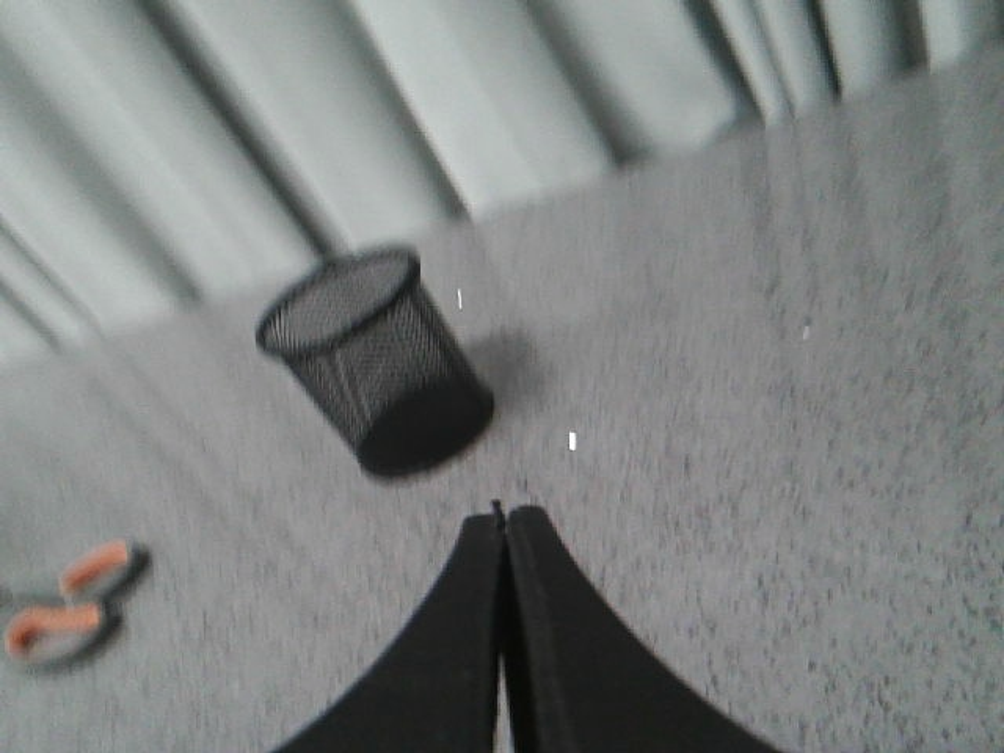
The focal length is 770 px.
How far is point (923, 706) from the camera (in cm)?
21.8
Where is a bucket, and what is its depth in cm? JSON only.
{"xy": [374, 381], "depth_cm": 36.5}
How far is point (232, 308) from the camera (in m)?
0.71
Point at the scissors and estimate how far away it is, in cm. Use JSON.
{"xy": [71, 609], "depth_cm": 42.5}
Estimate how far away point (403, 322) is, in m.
0.36
